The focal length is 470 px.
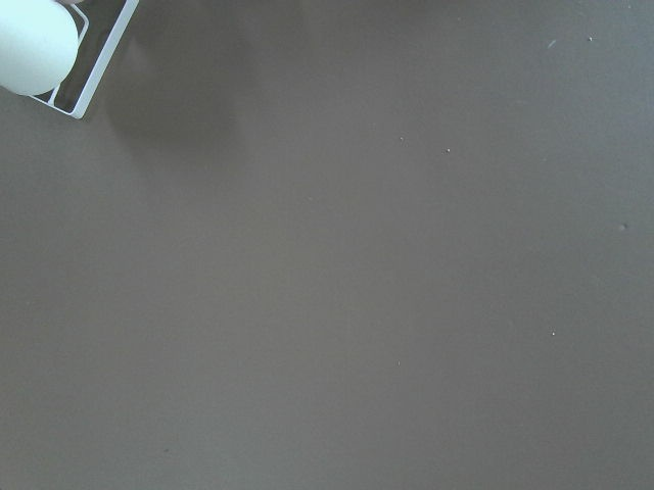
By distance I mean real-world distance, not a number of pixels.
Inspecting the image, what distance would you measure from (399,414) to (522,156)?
0.248 metres

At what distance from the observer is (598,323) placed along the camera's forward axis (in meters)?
0.402

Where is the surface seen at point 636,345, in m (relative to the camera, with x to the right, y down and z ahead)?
(0.261, 0.083, 0.399)

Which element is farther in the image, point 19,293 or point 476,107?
point 19,293

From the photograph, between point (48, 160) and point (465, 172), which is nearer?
point (465, 172)

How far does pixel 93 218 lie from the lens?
0.437m

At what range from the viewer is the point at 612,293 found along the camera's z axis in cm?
40.2

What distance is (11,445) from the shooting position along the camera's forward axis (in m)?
0.440

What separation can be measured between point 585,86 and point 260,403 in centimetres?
39.6

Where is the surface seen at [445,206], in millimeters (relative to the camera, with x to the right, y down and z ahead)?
(103, -35, 414)

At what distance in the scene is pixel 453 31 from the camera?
1.365ft

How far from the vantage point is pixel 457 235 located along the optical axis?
0.412 metres

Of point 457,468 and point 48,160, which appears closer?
point 457,468

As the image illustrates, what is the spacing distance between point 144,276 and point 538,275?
1.142 ft

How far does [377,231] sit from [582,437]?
9.72 inches

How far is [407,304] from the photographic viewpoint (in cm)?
41.4

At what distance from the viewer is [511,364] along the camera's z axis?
407 mm

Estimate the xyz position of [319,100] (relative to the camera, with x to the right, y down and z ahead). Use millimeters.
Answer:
(-7, -131, 424)

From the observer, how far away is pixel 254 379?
42.3 centimetres

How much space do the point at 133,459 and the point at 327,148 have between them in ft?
1.092

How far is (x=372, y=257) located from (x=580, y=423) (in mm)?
225
